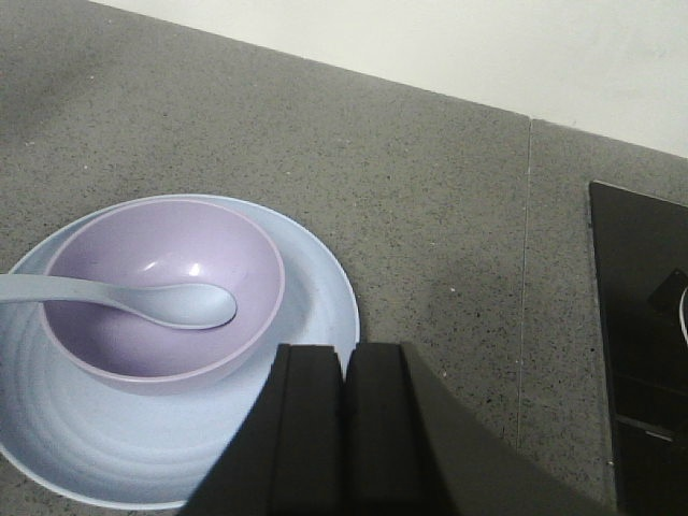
Distance (the surface at <259, 354>, the surface at <160, 442>):
3 inches
farther one between the surface at <199, 173> and the surface at <255, 45>:
The surface at <255, 45>
nearest to cam (the surface at <259, 354>|the surface at <160, 442>):
The surface at <160, 442>
camera-to-surface at <499, 347> distance:
15 inches
depth reading for the surface at <286, 438>:
3 inches
distance between the surface at <200, 331> and the surface at <199, 173>:
7 inches
